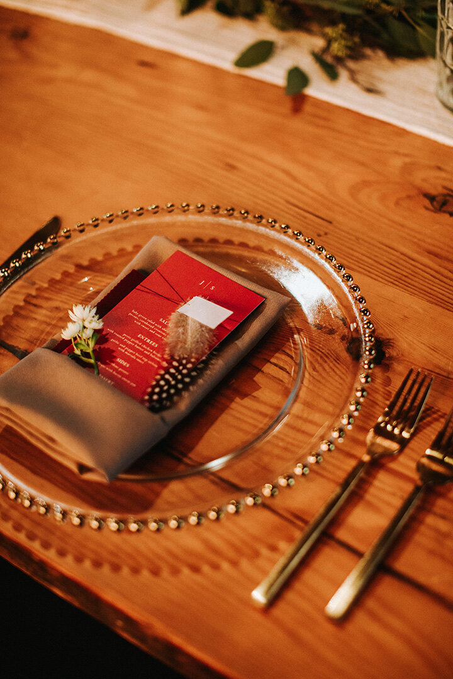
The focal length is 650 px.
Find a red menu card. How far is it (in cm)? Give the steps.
Position in the image: (153, 313)
Opposite edges: (99, 366), (227, 276)
Span in the image = √((227 − 99)² + (366 − 276)²) = 156 px
Physical span ≈ 10.7 cm
Distance = focal length × physical span ÷ span in the image = 650 × 10.7 ÷ 156 = 44.6 cm
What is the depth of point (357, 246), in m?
0.528
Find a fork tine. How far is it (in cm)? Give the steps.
Position in the image: (420, 403)
Opposite edges: (409, 429), (426, 375)
Span in the image = √((426 − 409)² + (429 − 375)²) = 57 px
Physical span ≈ 3.7 cm
Distance = focal length × physical span ÷ span in the image = 650 × 3.7 ÷ 57 = 42.2 cm
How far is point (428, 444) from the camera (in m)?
0.423
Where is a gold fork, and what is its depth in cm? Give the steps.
Position in the image: (376, 449)
Opposite edges: (258, 604), (429, 378)
Span in the image = √((429 − 258)² + (604 − 378)²) = 283 px
Physical span ≈ 18.0 cm
Distance = focal length × physical span ÷ span in the image = 650 × 18.0 ÷ 283 = 41.3 cm
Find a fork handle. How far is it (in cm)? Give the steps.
Position in the image: (306, 539)
Opposite edges: (257, 603), (369, 456)
Span in the image = √((369 − 257)² + (603 − 456)²) = 185 px
Physical span ≈ 10.8 cm
Distance = focal length × physical span ÷ span in the image = 650 × 10.8 ÷ 185 = 37.9 cm
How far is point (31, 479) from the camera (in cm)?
41.0
